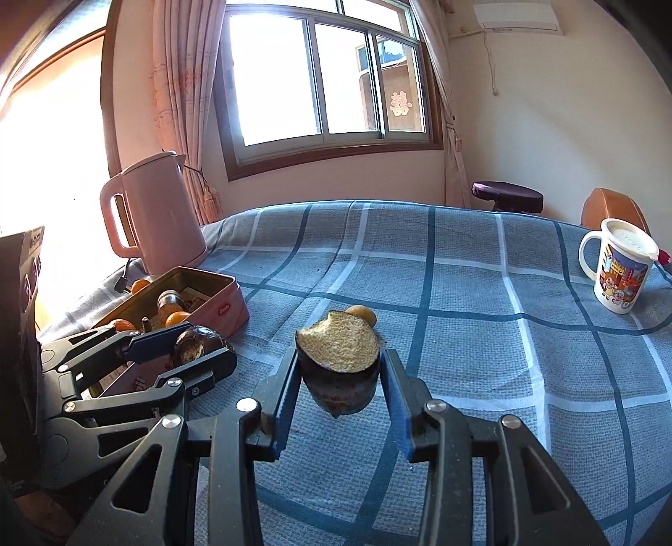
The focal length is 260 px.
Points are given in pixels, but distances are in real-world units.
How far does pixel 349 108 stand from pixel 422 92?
81.6 cm

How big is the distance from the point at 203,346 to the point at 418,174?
2079mm

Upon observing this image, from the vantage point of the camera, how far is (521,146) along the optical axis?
156.6 centimetres

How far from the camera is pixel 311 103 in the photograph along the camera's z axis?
1227 millimetres

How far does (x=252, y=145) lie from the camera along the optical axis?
3.625ft

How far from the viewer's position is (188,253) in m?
0.42

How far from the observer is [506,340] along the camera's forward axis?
19.4 cm

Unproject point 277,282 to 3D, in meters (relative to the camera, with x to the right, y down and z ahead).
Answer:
(-0.081, -0.009, 0.337)

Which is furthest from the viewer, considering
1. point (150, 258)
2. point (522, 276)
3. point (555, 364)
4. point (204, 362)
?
point (150, 258)

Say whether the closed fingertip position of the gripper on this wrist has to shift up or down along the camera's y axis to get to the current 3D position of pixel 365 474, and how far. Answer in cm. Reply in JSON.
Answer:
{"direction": "down", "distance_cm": 7.4}

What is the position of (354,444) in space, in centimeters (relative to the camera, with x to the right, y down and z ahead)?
(1.0, 10.0, 14.4)

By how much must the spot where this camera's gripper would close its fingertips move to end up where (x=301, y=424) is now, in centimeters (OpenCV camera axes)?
(-2.7, 5.7, 3.1)

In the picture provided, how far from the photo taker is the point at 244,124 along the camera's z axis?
1.05 meters

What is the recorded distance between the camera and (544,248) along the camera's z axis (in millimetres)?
275

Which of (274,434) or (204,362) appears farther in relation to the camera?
(204,362)

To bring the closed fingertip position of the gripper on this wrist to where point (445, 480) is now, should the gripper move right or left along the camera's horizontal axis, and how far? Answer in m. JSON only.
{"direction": "right", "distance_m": 0.024}

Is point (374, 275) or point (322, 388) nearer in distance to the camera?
point (322, 388)

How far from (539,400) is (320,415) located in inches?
6.28

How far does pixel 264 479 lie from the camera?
12.4cm

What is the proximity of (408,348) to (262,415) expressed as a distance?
0.16m

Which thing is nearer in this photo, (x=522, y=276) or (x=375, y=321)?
(x=375, y=321)

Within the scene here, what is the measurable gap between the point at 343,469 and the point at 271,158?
1316mm

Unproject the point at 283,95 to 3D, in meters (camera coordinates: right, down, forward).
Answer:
(-0.307, -1.074, 1.112)

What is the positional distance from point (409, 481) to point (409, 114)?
2320 mm

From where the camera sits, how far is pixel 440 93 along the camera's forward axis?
1609 millimetres

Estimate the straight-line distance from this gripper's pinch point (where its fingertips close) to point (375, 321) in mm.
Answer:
107

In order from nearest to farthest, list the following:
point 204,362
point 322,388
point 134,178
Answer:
point 322,388 < point 204,362 < point 134,178
